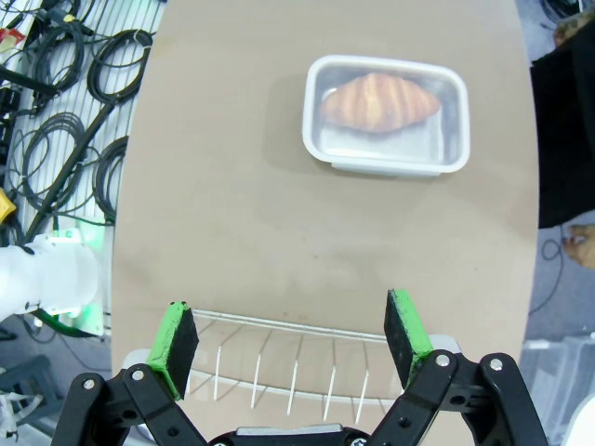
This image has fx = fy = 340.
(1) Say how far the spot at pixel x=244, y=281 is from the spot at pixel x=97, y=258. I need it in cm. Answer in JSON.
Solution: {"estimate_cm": 39.4}
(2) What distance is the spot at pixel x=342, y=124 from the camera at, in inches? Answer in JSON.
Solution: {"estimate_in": 15.7}
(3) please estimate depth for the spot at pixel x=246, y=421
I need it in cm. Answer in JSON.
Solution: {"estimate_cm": 41.4}
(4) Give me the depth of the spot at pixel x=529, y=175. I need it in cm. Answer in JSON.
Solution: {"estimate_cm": 39.0}
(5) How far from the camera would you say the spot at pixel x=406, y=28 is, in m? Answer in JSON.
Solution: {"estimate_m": 0.434}
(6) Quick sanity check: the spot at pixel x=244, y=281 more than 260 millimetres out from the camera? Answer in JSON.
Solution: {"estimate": true}
